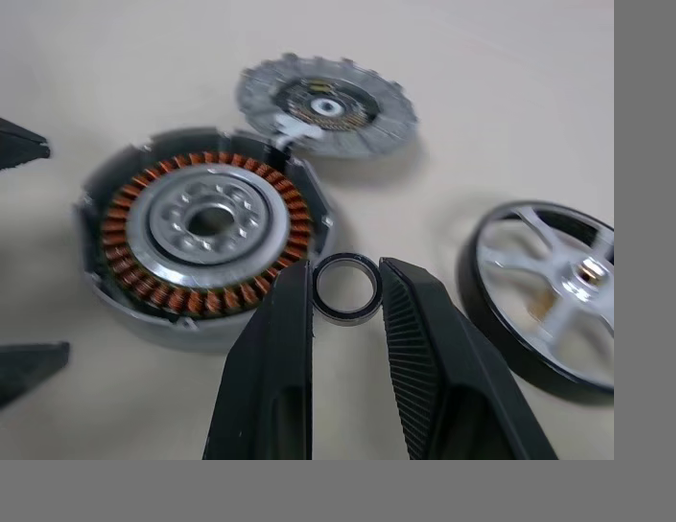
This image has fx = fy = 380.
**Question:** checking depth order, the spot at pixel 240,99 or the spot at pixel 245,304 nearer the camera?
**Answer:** The spot at pixel 245,304.

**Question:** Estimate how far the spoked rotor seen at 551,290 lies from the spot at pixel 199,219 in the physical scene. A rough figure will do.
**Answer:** ~14 cm

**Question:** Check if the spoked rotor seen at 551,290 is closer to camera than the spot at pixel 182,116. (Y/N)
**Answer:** Y

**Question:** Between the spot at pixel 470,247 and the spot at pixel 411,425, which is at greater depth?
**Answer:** My answer is the spot at pixel 470,247.

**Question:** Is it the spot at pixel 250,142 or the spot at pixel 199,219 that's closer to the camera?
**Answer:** The nearer one is the spot at pixel 199,219.

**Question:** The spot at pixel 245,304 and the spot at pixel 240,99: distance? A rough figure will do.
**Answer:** Around 11 cm, point to point.

